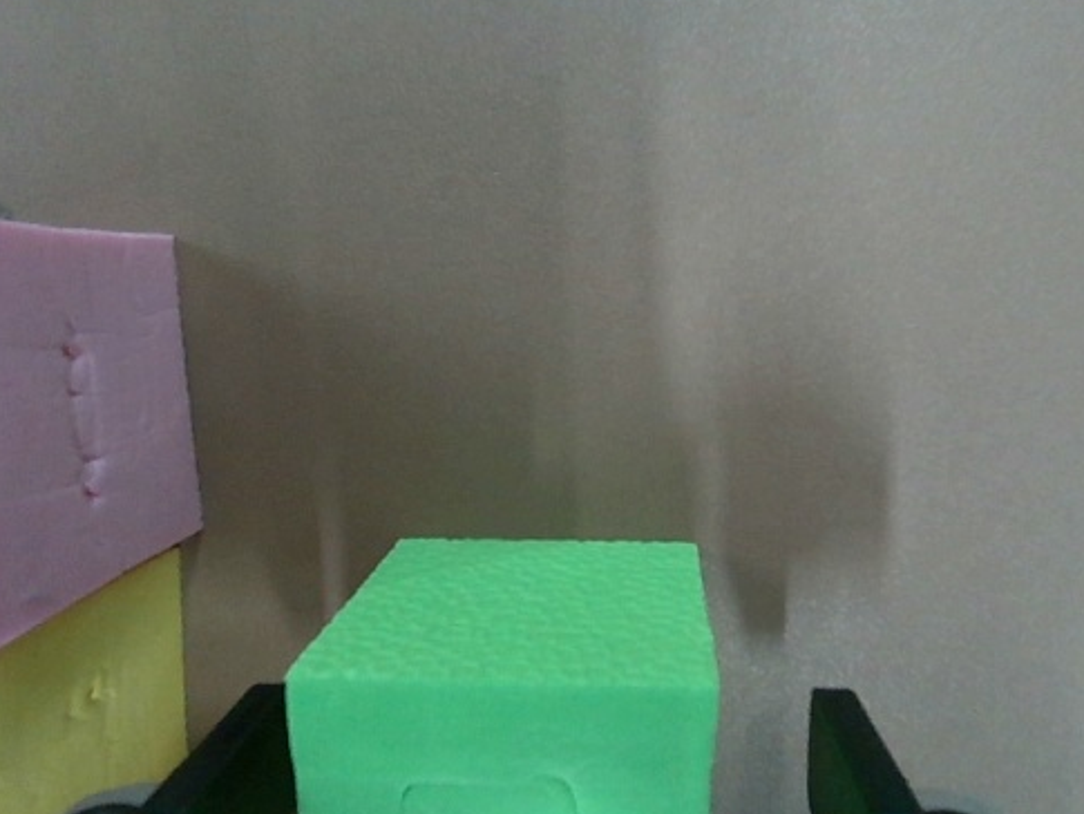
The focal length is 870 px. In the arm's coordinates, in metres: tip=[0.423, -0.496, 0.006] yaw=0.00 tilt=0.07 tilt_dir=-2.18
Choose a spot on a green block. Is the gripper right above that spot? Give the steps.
Green block: pixel (504, 745)
Spot straight below the gripper: (553, 737)
Error right in the picture ≈ -0.002 m
Error up in the picture ≈ 0.024 m
Picture right, in the arm's axes = (cos(yaw), sin(yaw)) = (cos(0.00), sin(0.00)) = (1.000, 0.000)
Picture up, in the arm's axes = (-sin(yaw), cos(yaw)) = (0.000, 1.000)
Move = error right × picture right + error up × picture up = -0.002 × (1.000, 0.000) + 0.024 × (0.000, 1.000) = (-0.002, 0.024) m
Target = tip + move = (0.423, -0.496) + (-0.002, 0.024) = (0.421, -0.472) m
Distance to move = √((-0.002)² + 0.024²) = 0.024 m
Lined up (within 0.02 m)? 0.024 ≥ 0.02, so no
